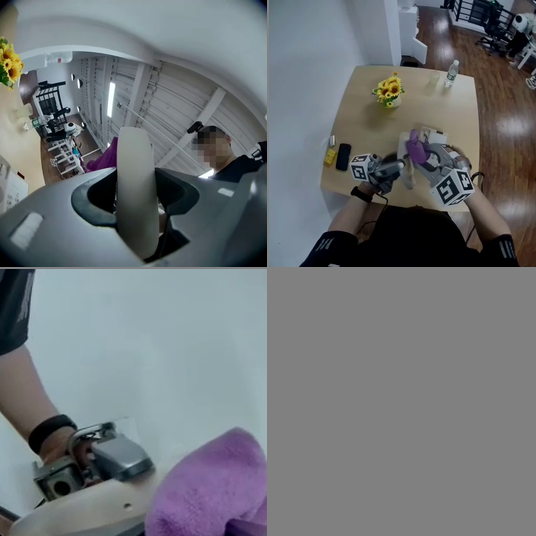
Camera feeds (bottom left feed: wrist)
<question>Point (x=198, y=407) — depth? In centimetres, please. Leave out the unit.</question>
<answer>65.6</answer>
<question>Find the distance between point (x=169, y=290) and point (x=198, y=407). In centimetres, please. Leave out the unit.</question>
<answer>46.5</answer>
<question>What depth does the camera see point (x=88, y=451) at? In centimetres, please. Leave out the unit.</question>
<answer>20.8</answer>
